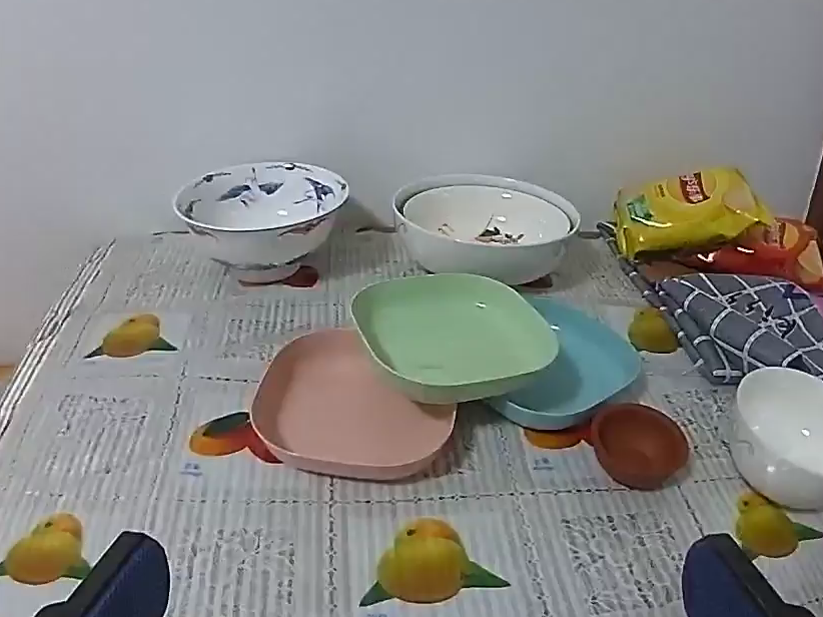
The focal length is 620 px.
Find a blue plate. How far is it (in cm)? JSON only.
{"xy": [579, 374], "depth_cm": 50.0}
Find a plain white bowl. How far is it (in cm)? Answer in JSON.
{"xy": [804, 434], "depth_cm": 42.3}
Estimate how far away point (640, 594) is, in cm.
33.7
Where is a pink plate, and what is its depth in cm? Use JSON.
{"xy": [338, 424], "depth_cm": 43.9}
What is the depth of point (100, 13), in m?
0.532
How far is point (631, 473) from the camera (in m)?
0.394
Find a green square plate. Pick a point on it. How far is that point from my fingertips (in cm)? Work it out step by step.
Where the fingertips would meet: pixel (427, 523), depth ≈ 13.1 cm
Green square plate: pixel (454, 336), depth ≈ 48.3 cm
Forward = object depth - fingertip depth = 48.3 - 13.1 = 35.2 cm
Right of the fingertips ≈ 2.0 cm
Down from the fingertips ≈ -5.6 cm
Total distance = sqrt(forward^2 + right^2 + down^2) = sqrt(35.2^2 + 2.0^2 + (-5.6)^2) = 35.7 cm
